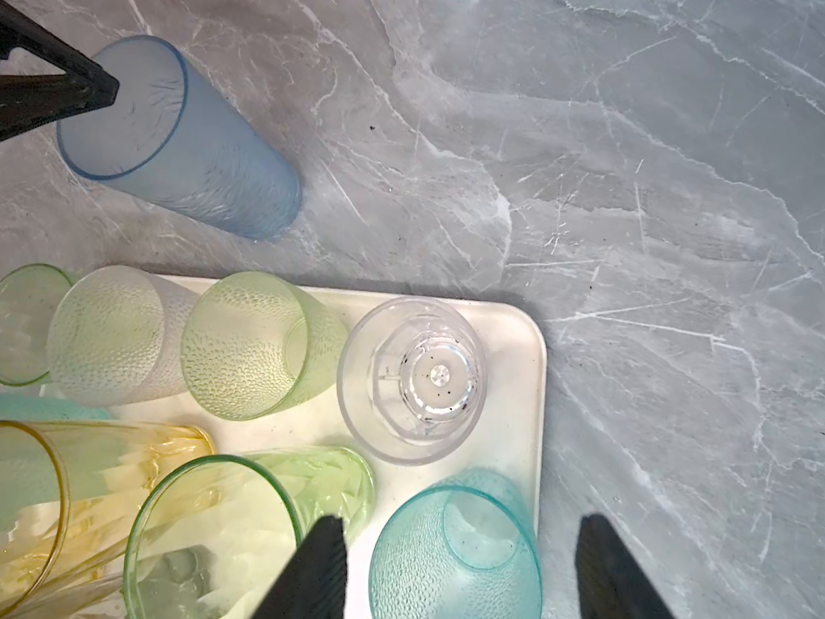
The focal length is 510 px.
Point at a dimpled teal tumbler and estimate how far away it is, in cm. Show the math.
Location: (453, 560)
Edge pixels: (369, 601), (540, 569)
Size in pixels = sqrt((540 - 369)^2 + (601 - 569)^2) = 174 px
Real size ≈ 7.9 cm
Depth = focal length * real size / size in pixels = 510 * 7.9 / 174 = 23.2 cm
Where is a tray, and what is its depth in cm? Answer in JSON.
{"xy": [504, 444], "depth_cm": 34.5}
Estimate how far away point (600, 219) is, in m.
0.375
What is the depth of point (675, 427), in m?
0.337
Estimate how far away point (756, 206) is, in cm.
36.2
